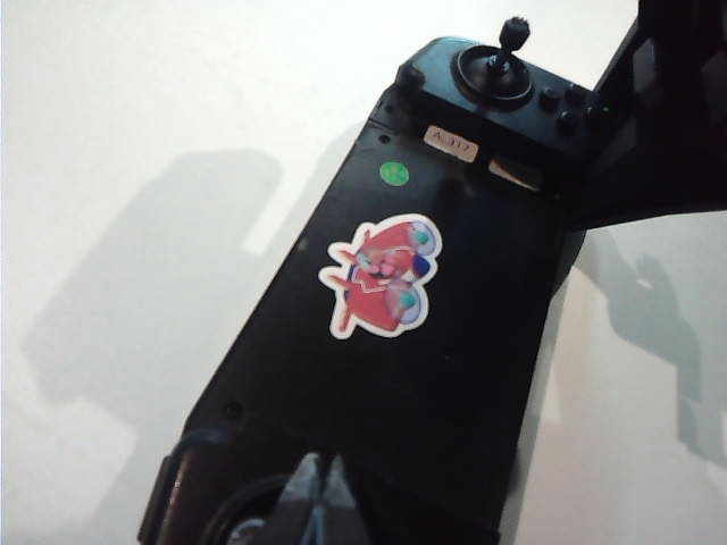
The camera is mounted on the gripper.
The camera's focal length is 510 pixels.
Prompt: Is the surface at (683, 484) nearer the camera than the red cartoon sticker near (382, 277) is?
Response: nope

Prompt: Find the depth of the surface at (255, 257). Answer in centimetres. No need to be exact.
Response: 18

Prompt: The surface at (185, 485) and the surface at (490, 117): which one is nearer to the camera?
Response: surface at (185, 485)

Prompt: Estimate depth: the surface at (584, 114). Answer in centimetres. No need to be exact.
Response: 20

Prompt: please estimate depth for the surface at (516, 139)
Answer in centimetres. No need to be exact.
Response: 19

